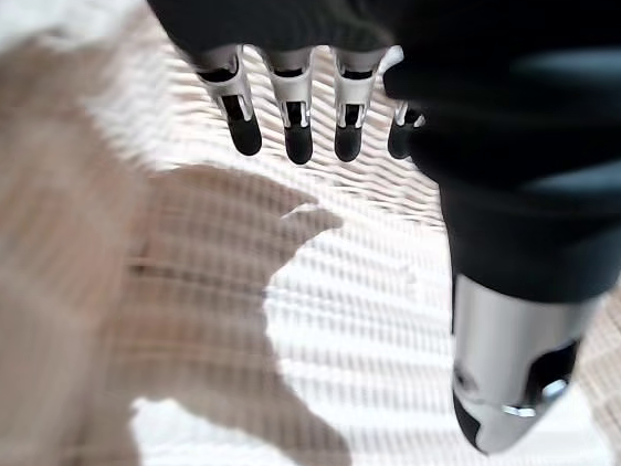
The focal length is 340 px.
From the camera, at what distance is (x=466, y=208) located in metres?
0.056

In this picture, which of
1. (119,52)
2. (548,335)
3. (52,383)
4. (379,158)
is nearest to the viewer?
(548,335)

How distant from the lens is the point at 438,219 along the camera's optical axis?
0.249 meters

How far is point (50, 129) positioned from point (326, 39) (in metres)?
0.079

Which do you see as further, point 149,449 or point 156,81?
point 156,81

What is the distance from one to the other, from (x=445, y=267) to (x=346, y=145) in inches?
4.85

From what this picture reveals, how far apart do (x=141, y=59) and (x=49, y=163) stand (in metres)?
0.061

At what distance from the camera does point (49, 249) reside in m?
0.093

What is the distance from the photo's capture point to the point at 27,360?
79 mm

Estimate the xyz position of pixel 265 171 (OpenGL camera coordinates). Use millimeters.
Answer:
(-26, 35, -198)

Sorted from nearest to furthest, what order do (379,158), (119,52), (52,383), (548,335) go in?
1. (548,335)
2. (52,383)
3. (119,52)
4. (379,158)

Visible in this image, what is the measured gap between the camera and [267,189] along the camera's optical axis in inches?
7.53

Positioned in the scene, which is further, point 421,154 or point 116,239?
point 116,239

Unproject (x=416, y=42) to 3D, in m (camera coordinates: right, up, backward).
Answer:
(0.016, 0.028, -0.054)

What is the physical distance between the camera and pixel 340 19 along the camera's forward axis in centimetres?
6.7

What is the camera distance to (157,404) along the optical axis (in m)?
0.100

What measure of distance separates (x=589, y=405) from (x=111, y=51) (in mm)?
325

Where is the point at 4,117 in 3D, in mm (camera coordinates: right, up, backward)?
(-71, 27, -81)

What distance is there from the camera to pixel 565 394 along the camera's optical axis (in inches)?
8.72

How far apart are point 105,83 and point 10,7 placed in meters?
0.037

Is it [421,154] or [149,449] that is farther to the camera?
[149,449]

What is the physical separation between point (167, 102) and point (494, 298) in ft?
0.515

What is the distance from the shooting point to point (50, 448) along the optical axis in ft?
0.262
